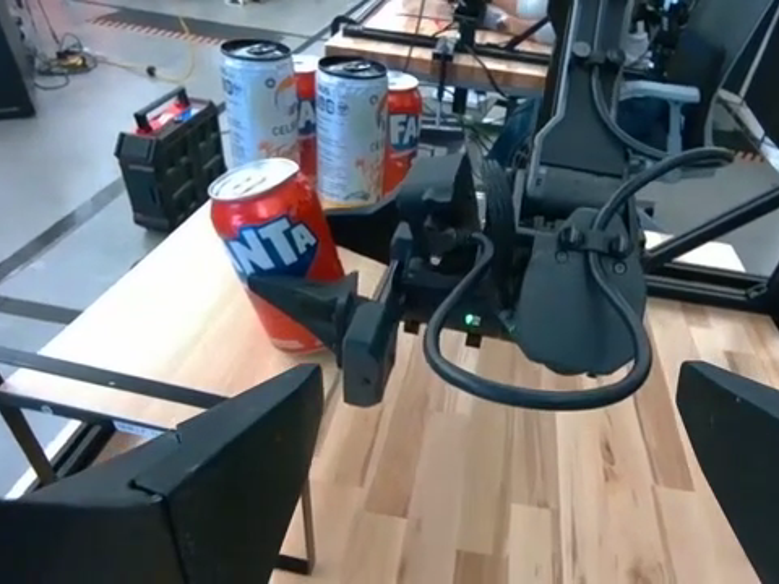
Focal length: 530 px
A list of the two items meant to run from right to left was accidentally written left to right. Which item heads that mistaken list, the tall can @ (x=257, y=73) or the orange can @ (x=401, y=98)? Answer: the tall can
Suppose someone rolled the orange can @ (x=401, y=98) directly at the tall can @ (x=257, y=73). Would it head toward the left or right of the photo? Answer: left
